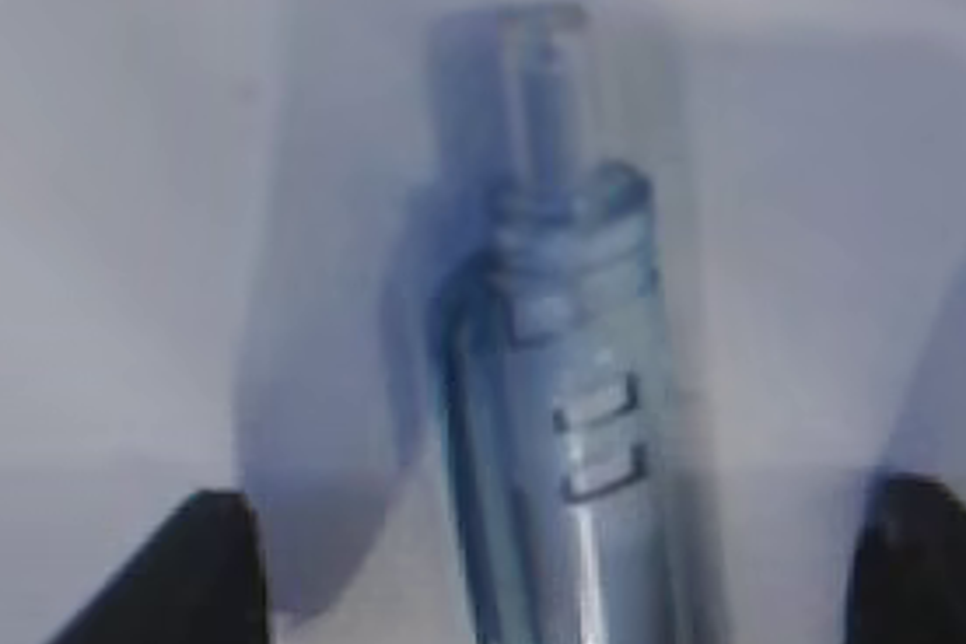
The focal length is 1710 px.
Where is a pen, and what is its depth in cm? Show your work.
Position in the image: (547, 320)
Opposite edges: (465, 557), (684, 538)
Size in pixels = √((684 - 465)² + (557 - 538)²) = 220 px
True size ≈ 1.5 cm
Distance from the camera = focal length · true size / size in pixels = 1710 · 1.5 / 220 = 11.7 cm
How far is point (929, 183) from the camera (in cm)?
10.9
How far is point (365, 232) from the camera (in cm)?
11.5
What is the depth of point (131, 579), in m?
0.101
